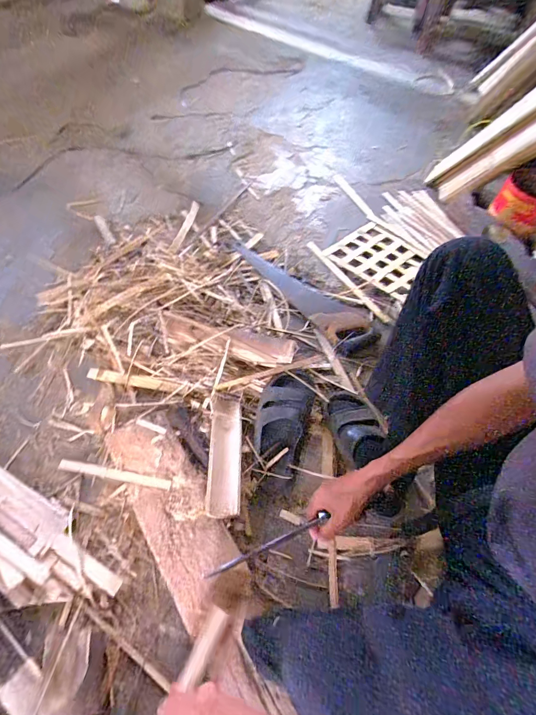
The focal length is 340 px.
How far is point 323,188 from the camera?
1.14m

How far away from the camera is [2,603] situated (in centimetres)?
55.3

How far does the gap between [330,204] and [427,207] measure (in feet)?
0.99

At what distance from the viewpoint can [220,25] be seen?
1.77m

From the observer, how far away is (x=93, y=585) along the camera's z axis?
0.56 meters

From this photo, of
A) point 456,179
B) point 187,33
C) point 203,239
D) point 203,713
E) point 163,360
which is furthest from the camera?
point 187,33

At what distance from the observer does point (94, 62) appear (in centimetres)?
123.1

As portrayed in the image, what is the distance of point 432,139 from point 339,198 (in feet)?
1.69

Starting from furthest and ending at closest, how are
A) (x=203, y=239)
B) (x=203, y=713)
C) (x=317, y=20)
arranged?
(x=317, y=20), (x=203, y=239), (x=203, y=713)

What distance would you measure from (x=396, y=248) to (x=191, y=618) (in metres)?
0.99

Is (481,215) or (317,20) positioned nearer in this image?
(481,215)

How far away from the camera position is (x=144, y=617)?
56.7 centimetres

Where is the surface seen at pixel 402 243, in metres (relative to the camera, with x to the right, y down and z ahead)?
(0.396, -0.335, 1.016)

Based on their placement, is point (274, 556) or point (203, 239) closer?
point (274, 556)

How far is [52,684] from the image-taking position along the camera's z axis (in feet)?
1.59

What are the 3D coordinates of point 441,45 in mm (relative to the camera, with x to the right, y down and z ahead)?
(822, -1475, 1629)

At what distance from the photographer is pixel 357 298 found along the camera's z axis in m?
0.90

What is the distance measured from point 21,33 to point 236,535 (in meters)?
1.77

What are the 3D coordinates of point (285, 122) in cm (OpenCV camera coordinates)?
(6.9, -92.0, 134.8)

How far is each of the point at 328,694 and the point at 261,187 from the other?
1.22 metres

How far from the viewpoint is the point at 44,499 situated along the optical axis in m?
0.63

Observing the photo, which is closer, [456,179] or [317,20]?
[456,179]

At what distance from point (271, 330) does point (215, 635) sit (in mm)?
584
